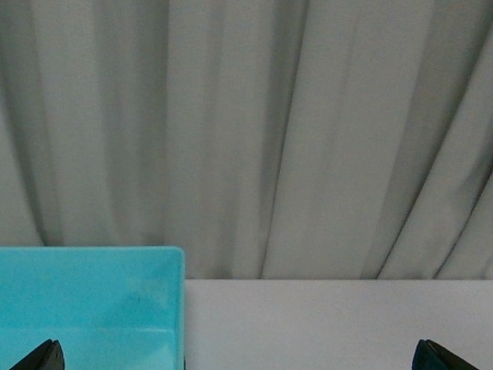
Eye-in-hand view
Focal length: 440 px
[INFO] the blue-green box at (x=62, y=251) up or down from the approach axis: down
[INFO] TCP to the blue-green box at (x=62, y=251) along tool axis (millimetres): 299
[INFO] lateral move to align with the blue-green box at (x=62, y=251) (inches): left by 5
